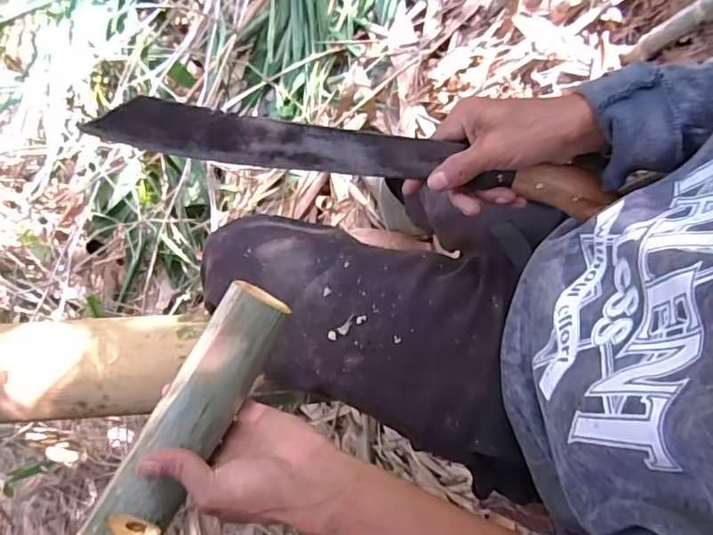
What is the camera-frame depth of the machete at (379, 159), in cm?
41.4
